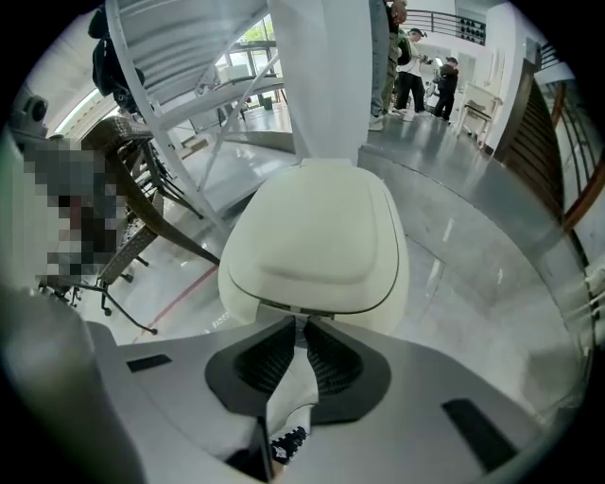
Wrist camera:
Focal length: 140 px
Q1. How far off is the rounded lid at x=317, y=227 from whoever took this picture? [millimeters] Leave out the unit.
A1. 148

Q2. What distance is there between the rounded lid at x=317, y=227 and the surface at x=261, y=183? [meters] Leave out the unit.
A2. 0.647

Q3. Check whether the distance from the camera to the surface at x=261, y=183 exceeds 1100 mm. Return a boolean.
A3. false

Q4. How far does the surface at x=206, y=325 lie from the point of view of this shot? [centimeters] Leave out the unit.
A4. 48.9

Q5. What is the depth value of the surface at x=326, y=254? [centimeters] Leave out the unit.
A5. 13.3

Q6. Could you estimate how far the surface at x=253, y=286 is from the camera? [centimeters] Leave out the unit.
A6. 12.5

